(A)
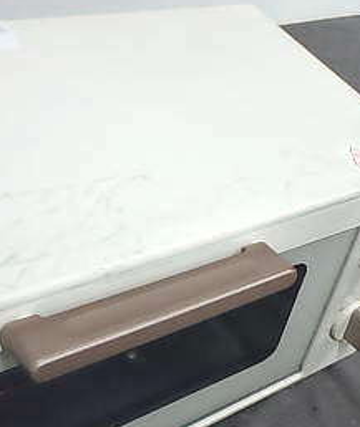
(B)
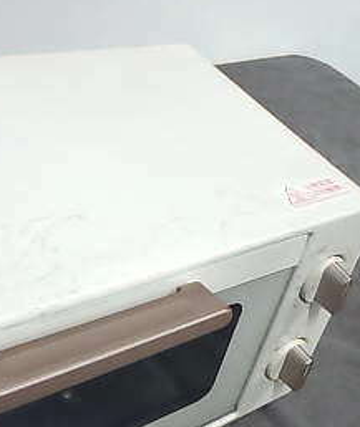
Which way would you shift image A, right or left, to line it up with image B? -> left
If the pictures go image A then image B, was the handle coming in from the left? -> no
